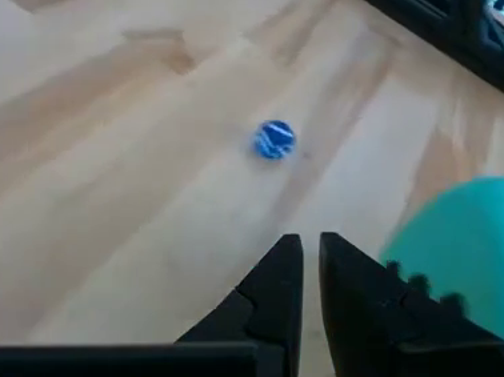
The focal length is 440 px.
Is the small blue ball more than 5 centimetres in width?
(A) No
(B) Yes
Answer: A
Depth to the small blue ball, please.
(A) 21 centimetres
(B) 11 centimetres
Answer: A
